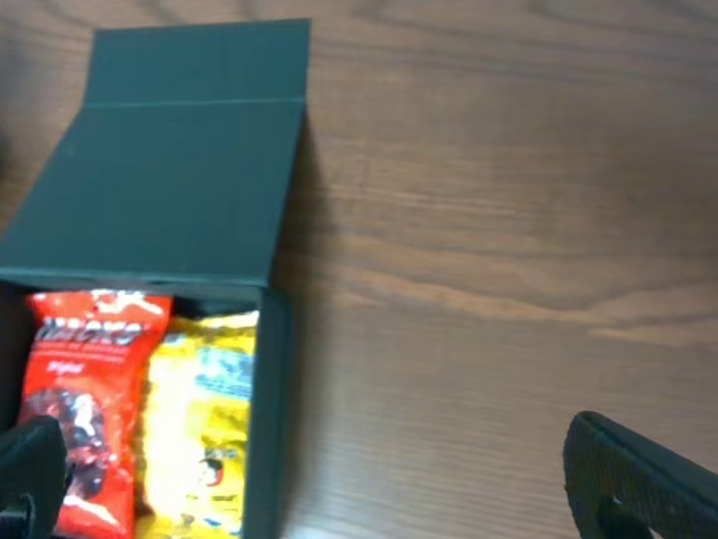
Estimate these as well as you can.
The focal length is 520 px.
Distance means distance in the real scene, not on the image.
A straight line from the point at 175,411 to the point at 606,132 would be 0.367 meters long.
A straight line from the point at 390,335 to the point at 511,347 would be 0.084 meters long.
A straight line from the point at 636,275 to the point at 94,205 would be 0.386 meters long.
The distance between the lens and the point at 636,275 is 0.376 meters.
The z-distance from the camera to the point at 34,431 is 0.080 meters.
